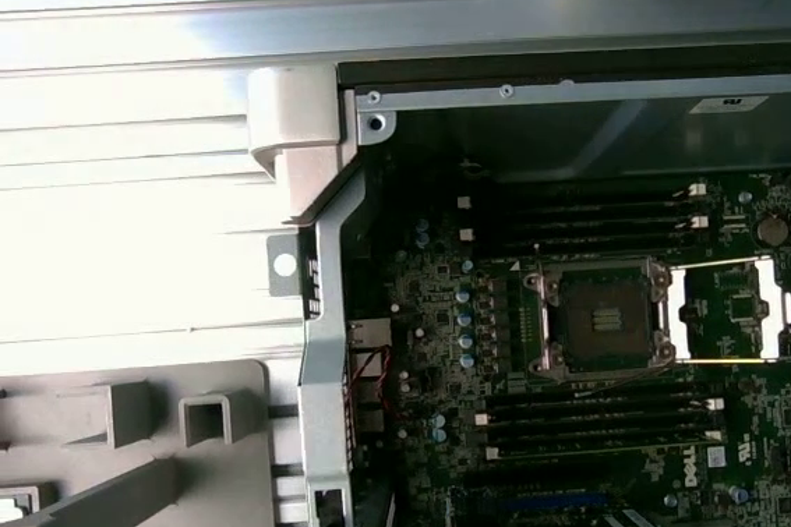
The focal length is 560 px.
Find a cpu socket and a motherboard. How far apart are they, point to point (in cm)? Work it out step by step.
Cpu socket: at (603, 308), depth: about 35.9 cm
Motherboard: at (590, 384), depth: about 35.9 cm
Offset in the image plane: about 5.0 cm
Depth offset = 35.9 - 35.9 = 0.0 cm
Total distance = sqrt(offset in the image plane^2 + depth offset^2) = sqrt(5.0^2 + 0.0^2) = 5.0 cm
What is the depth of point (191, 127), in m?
0.372
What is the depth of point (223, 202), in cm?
37.2
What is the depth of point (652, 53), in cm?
20.8
